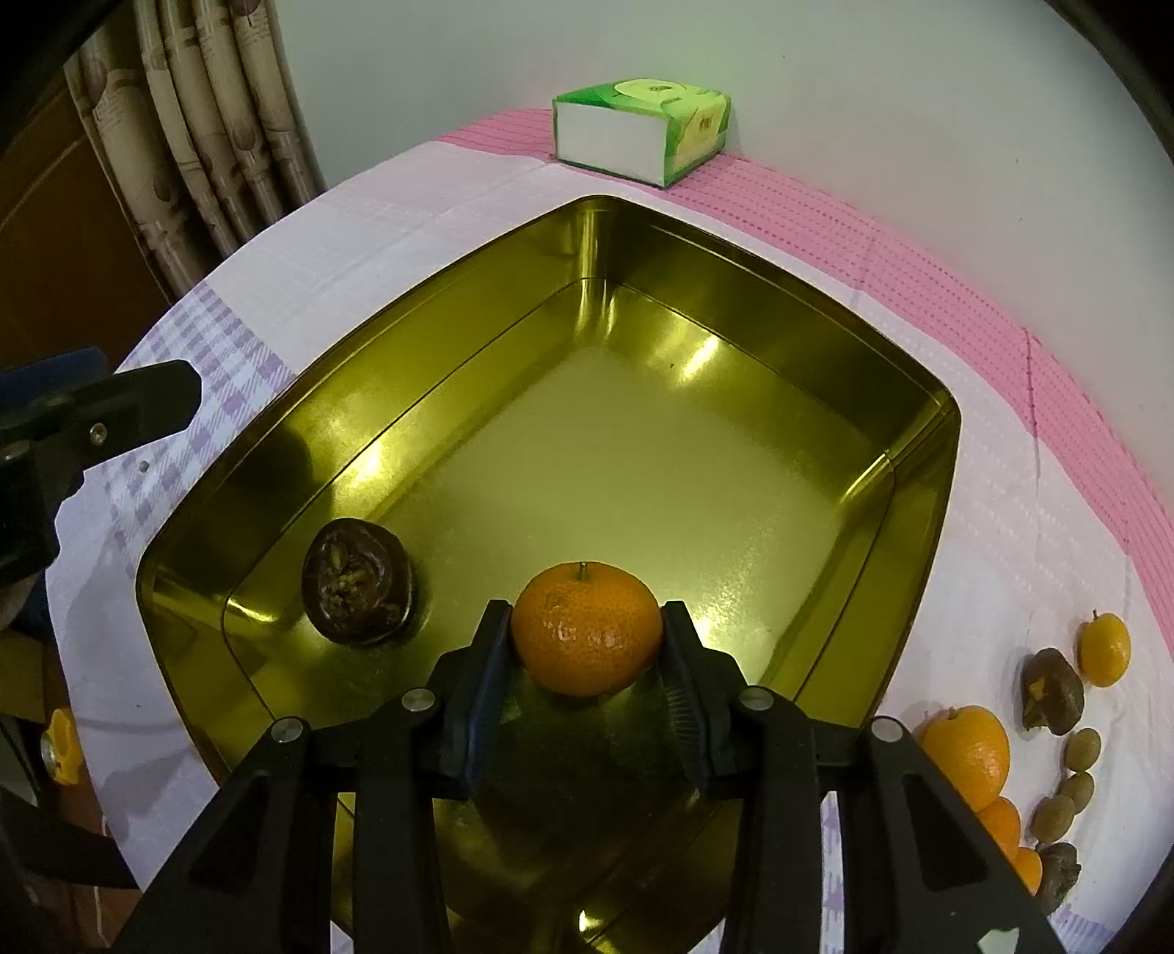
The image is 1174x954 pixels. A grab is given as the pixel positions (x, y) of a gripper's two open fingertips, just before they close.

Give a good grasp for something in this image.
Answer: [[323, 671], [412, 512]]

